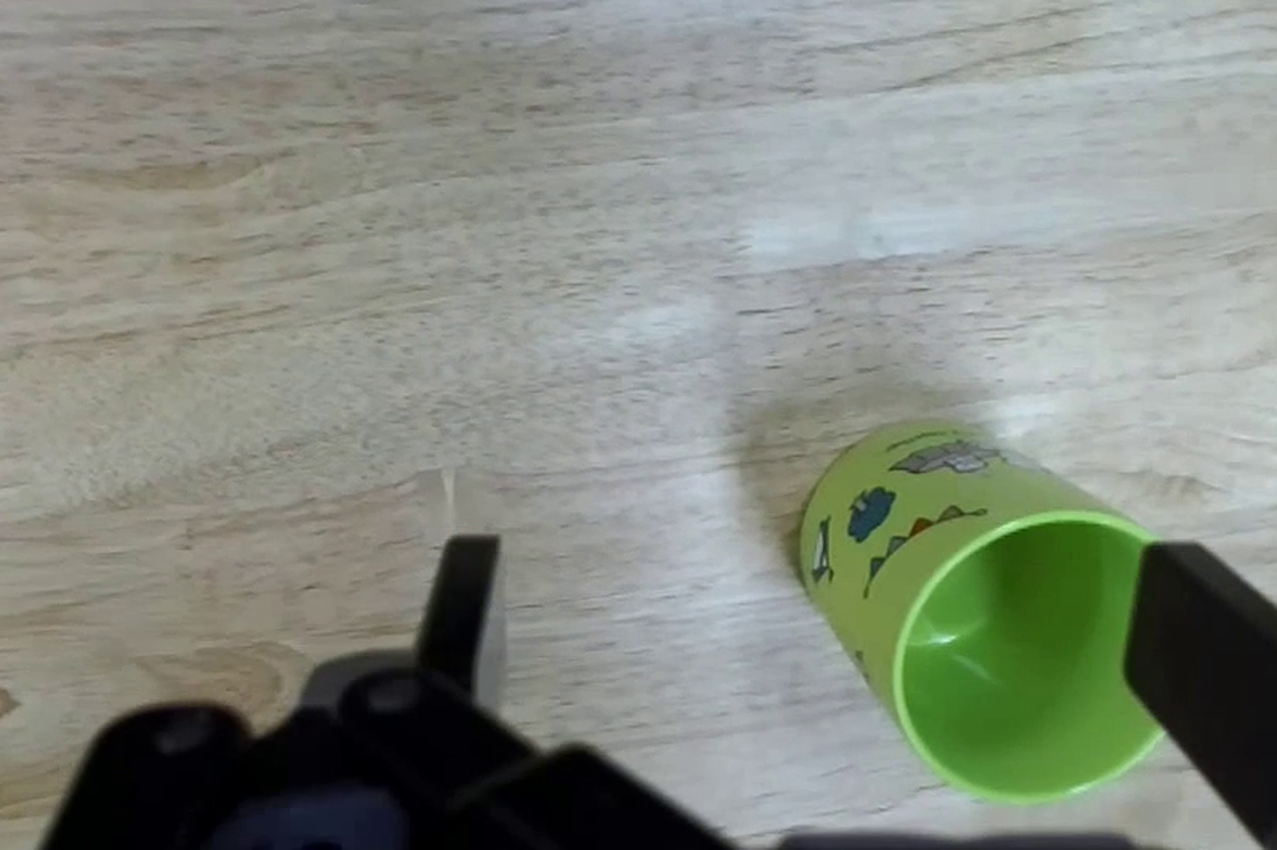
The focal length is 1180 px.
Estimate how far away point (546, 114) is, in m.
0.35
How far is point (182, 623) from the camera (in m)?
0.38
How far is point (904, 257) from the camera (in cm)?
37.5
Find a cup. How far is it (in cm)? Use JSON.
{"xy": [972, 599], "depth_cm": 40.1}
